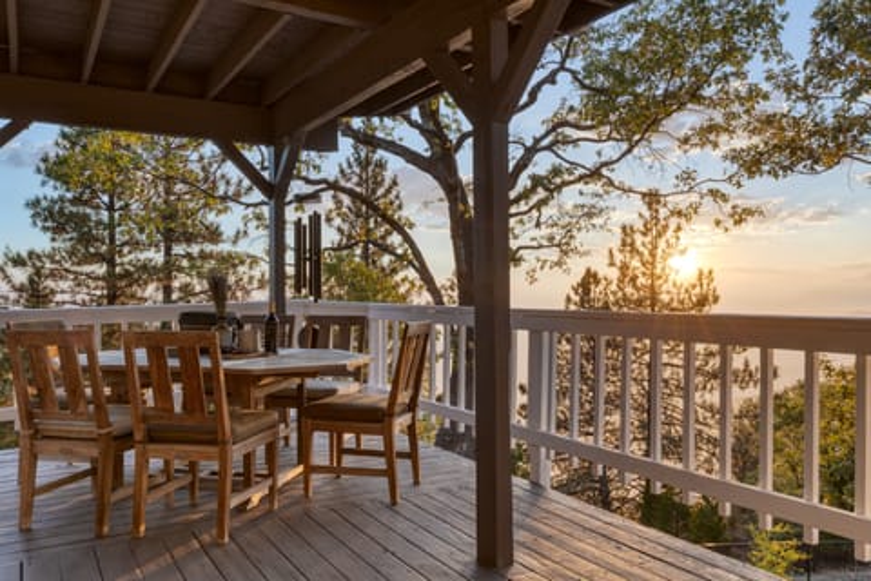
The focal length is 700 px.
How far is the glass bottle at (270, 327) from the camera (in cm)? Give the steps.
Edge pixels: (271, 301), (269, 354)
Real span ~ 31.1 cm
Apparent span = sqrt((271 - 269)**2 + (354 - 301)**2) = 53 px
Distance = focal length * real span / apparent span = 700 * 31.1 / 53 = 410.8 cm
